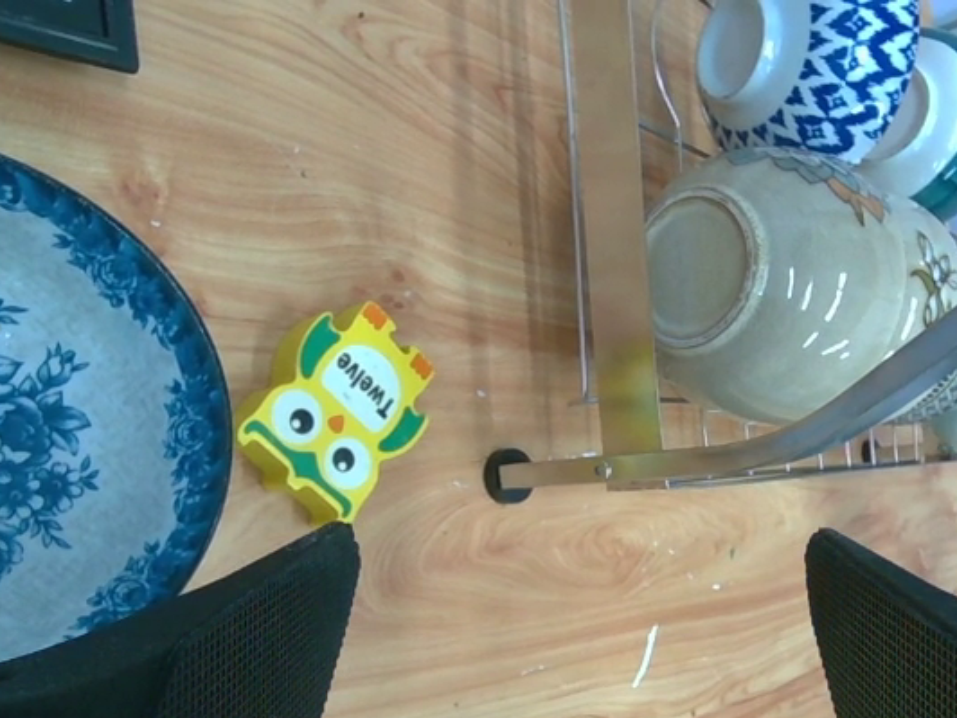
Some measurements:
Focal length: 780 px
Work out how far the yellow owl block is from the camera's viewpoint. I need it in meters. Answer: 0.253 m
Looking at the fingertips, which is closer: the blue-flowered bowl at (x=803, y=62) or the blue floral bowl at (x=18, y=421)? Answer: the blue floral bowl
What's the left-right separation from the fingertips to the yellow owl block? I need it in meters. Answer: left by 0.083 m
